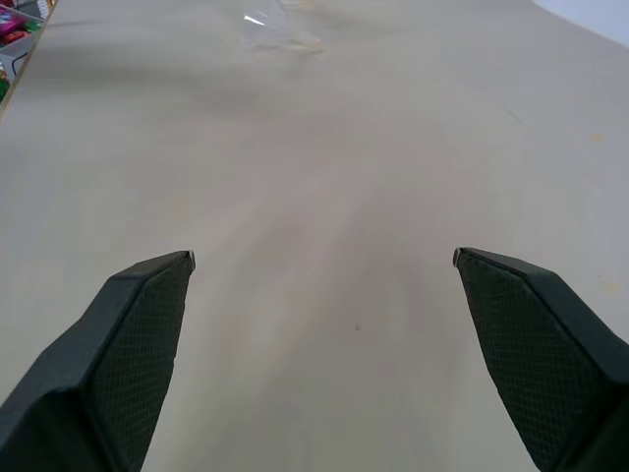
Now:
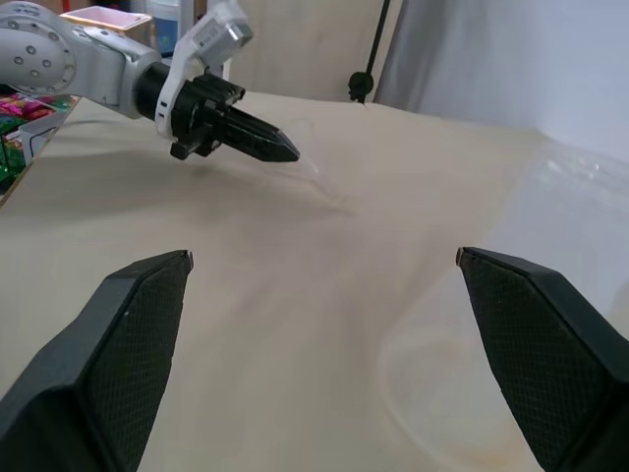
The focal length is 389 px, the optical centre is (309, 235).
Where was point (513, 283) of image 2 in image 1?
on the gripper
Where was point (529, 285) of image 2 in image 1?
on the gripper
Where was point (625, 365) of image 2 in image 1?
on the gripper
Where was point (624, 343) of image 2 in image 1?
on the gripper
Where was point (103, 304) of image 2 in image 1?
on the gripper
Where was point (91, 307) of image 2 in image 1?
on the gripper
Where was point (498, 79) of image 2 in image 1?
out of view
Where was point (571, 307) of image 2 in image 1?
on the gripper
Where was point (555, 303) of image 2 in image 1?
on the gripper
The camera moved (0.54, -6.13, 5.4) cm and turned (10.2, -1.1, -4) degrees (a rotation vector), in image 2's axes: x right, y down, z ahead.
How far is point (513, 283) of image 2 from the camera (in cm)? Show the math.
Same point in image 1: it moves with the camera, so can't triangulate
Estimated depth ~ 7.7 cm
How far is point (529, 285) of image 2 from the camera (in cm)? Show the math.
Same point in image 1: it moves with the camera, so can't triangulate
Estimated depth ~ 7.2 cm
